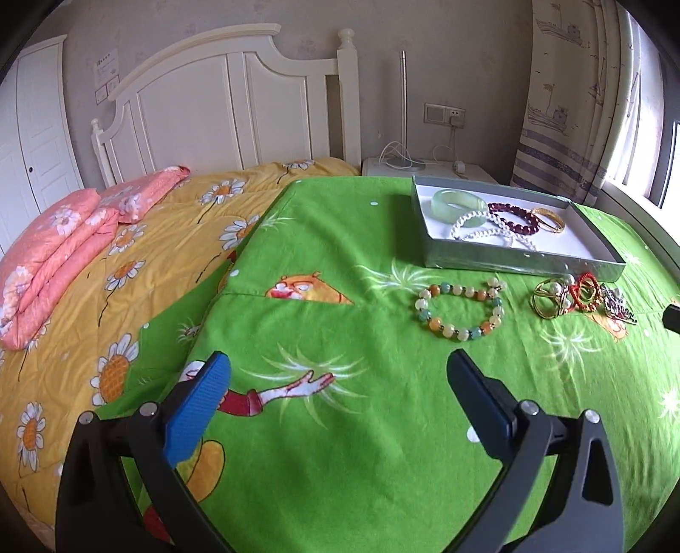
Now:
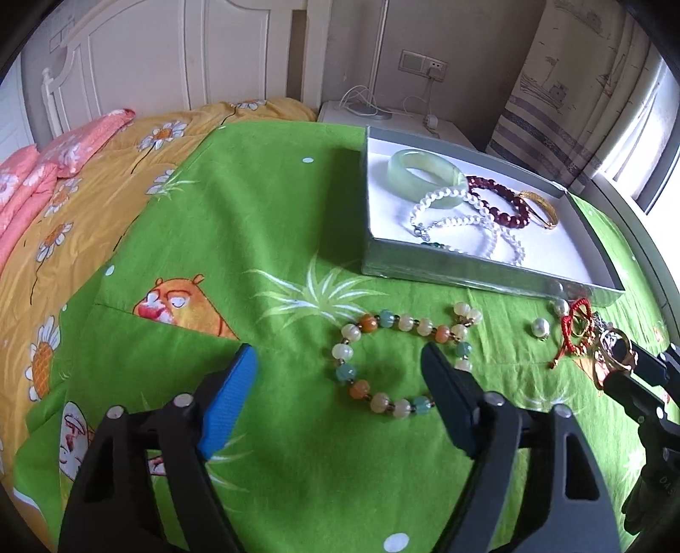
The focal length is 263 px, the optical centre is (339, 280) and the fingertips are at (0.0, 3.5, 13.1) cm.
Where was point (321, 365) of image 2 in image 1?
[409, 315]
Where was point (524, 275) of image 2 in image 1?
[536, 258]
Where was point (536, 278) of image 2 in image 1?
[546, 260]
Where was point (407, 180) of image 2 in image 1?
[446, 210]
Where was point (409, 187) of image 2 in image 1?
[447, 214]
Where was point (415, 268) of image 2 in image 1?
[460, 258]
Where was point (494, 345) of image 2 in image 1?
[518, 303]
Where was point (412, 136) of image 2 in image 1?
[446, 180]
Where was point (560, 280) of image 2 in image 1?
[565, 260]
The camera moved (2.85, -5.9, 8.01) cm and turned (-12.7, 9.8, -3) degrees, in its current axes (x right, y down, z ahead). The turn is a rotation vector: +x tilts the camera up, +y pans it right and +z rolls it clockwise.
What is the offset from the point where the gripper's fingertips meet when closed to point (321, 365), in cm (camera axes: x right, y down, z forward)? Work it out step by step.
Same point in image 1: (409, 315)
Lens distortion: small
Without the rotation = (409, 315) rotated by (12.7, -9.8, 3) degrees = (362, 258)
Parallax in y = 258 - 365 = -107 px
Pixels from centre = 258 - 280 = -22 px
Depth = (focal length · move down - pixels from centre · move ahead) / parallax = (263 · (-5.9) - (-22) · 8.01) / (-107) = (-1551.7 - (-176.22)) / (-107) = -1375.48 / (-107) = 12.9 cm
Right of the camera ≈ -0.9 cm
Down from the camera ≈ 4.3 cm
From the fingertips = (right, down, depth) - fingertips = (-0.9, 4.3, 12.9) - (0.0, 3.5, 13.1) = (-0.9, 0.8, -0.2) cm
Would the fingertips close on that exact spot? yes
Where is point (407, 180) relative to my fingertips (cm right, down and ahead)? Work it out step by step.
Same point in image 1: (446, 210)
Lens distortion: small
Without the rotation = (446, 210) rotated by (12.7, -9.8, 3) degrees = (408, 153)
Parallax in y = 153 - 180 = -27 px
Pixels from centre = 153 - 280 = -127 px
Depth = (focal length · move down - pixels from centre · move ahead) / parallax = (263 · (-5.9) - (-127) · 8.01) / (-27) = (-1551.7 - (-1017.27)) / (-27) = -534.43 / (-27) = 19.8 cm
Right of the camera ≈ 5.6 cm
Down from the camera ≈ -8.2 cm
From the fingertips = (right, down, depth) - fingertips = (5.6, -8.2, 19.8) - (0.0, 3.5, 13.1) = (5.6, -11.7, 6.7) cm
Would the fingertips close on that exact spot? no
